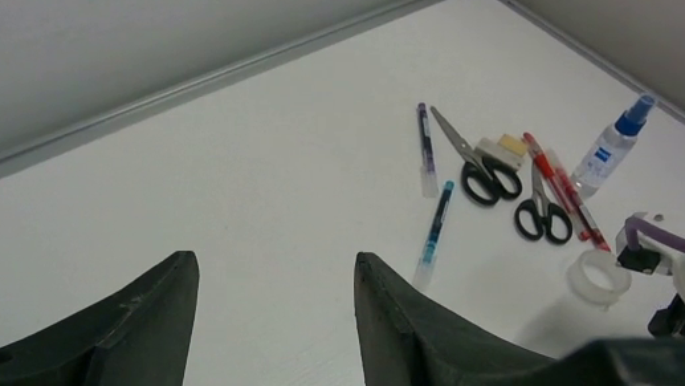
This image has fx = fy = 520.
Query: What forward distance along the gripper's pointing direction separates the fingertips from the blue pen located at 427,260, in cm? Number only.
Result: 19.7
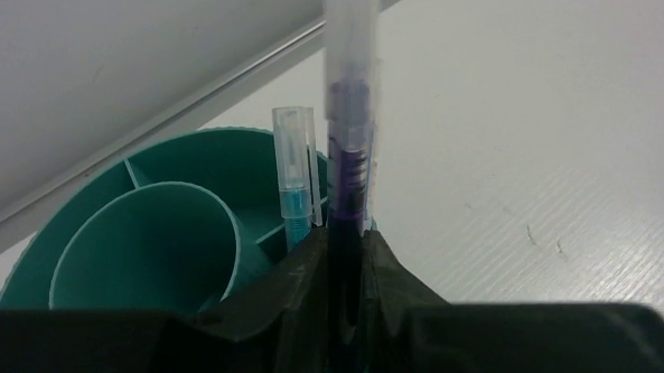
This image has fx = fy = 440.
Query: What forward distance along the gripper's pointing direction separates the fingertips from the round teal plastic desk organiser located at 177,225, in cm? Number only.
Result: 1.5
